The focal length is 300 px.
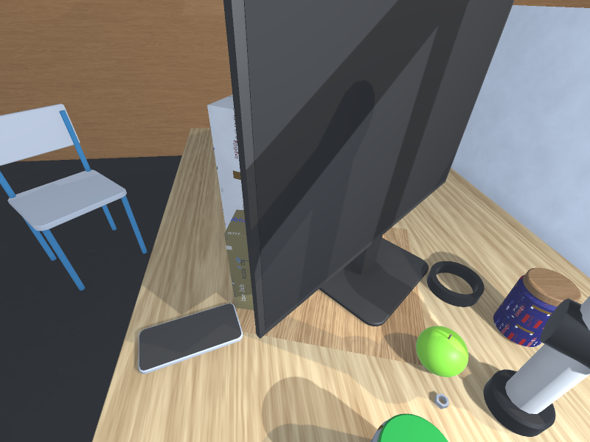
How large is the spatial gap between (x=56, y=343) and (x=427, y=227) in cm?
170.3

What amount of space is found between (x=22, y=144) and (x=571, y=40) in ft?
7.102

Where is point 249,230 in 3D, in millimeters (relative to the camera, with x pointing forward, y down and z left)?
(274, 9, 42)

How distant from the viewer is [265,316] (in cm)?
36.5

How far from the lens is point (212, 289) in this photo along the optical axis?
573 mm

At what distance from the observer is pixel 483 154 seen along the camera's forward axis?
34.44 inches

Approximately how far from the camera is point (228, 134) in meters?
0.513

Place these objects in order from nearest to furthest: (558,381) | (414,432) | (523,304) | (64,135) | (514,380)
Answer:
(414,432)
(558,381)
(514,380)
(523,304)
(64,135)

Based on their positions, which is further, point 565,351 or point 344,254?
point 344,254

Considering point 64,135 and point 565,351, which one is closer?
point 565,351

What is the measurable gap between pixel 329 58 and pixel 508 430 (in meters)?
0.514

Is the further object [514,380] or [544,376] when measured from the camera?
[514,380]

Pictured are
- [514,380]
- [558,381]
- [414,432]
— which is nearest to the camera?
[414,432]

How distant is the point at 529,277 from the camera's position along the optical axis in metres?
0.457

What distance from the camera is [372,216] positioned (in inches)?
18.61

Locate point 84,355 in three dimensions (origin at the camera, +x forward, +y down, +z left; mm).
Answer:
(1359, 620, 969)

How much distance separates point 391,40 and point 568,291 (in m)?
0.441

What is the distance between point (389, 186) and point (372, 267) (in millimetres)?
211

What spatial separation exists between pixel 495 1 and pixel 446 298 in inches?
19.39

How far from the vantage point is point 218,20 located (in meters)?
2.417

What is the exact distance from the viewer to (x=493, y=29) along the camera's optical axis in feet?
1.631

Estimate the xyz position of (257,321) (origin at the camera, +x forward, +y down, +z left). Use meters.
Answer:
(0.361, 0.123, 0.046)

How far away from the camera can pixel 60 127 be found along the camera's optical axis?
63.45 inches
